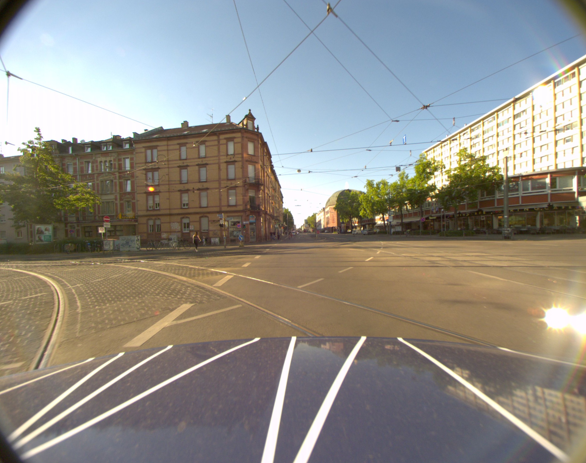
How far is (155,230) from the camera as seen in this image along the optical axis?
107ft

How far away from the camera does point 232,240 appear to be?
30.5 meters

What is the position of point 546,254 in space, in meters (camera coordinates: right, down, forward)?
(7.50, 0.69, 6.04)

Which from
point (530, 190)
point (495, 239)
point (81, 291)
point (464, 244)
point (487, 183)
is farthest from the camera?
point (487, 183)

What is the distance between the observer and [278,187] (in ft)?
197

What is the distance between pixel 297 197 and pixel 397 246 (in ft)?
156

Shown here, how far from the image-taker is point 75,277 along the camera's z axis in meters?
8.27

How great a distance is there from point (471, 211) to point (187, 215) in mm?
47427

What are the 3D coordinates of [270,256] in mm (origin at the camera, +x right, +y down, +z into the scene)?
(-1450, 1636, 13371)

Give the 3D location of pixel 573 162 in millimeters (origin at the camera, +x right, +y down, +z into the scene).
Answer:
(33741, -8295, 24700)

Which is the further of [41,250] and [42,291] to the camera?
[41,250]

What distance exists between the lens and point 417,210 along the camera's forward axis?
44.4 meters

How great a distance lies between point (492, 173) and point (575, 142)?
40.2 m

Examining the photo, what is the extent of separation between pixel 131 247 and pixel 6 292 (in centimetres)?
1733

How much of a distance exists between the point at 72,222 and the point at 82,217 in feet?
5.86

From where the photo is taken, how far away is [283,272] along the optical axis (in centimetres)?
826

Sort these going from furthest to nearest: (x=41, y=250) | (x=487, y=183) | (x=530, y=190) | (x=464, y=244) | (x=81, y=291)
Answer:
(x=487, y=183)
(x=530, y=190)
(x=41, y=250)
(x=464, y=244)
(x=81, y=291)

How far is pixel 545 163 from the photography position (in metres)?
25.5

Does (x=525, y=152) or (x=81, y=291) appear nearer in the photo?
(x=81, y=291)

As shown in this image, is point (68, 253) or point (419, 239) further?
point (68, 253)

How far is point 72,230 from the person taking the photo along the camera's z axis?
3381 centimetres

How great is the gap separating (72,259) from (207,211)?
16.7 metres

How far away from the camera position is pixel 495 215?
31313 millimetres
